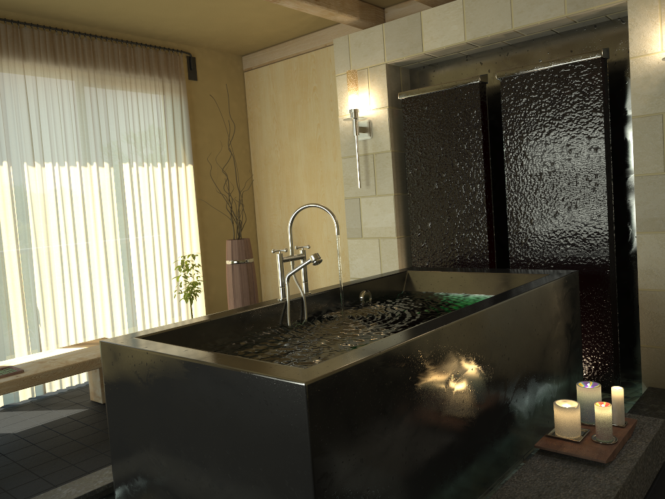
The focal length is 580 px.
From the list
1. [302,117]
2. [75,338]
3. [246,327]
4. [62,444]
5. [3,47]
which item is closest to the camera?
[246,327]

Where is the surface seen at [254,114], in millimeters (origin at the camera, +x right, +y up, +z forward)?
(-734, 1197, 5443)

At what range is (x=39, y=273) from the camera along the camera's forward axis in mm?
4014

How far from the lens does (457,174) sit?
12.4ft

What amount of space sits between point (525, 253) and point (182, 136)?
2990mm

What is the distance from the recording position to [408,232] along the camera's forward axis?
4247 mm

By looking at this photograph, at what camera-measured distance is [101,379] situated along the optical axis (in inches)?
148

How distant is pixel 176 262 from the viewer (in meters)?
4.85

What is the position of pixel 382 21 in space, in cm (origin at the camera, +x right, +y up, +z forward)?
(38, 167, 439)

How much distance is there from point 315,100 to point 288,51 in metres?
0.54

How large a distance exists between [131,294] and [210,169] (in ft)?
4.39

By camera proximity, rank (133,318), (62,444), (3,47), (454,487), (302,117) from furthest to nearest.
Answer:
(302,117) → (133,318) → (3,47) → (62,444) → (454,487)

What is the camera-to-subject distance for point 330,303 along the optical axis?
3.03 metres

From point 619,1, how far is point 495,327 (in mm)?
1988

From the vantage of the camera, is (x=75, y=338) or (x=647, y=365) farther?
(x=75, y=338)

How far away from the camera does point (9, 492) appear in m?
2.61

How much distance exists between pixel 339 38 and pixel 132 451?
3.26 m

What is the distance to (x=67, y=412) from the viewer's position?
144 inches

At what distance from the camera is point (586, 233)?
3297 millimetres

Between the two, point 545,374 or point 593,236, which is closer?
point 545,374

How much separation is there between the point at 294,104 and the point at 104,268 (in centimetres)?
211

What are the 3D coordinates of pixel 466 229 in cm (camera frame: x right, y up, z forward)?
(88, 7, 379)

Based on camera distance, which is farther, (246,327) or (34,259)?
(34,259)
